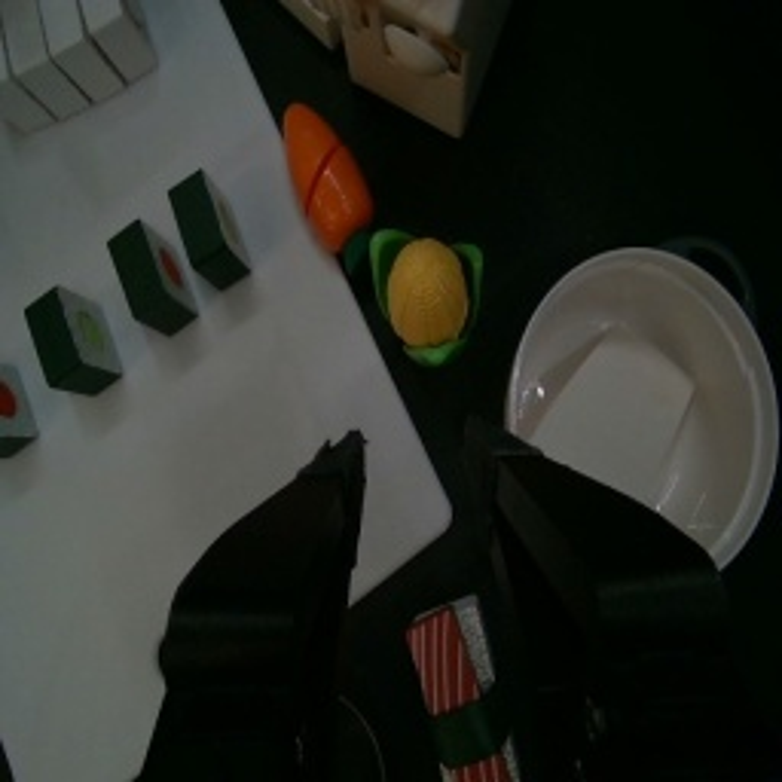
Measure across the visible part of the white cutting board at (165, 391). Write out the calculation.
True size ≈ 24.3 cm
Opposite edges: (29, 391), (395, 391)
Apparent size = 395 - 29 = 366 px
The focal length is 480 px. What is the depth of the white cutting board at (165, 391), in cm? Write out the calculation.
Depth = focal length × true size / apparent size = 480 × 24.3 / 366 = 31.9 cm
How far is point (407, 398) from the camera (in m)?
0.30
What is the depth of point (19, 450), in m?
0.31
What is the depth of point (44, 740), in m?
0.29
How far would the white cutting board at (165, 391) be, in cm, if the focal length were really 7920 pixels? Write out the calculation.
Depth = focal length × true size / apparent size = 7920 × 24.3 / 366 = 525.8 cm
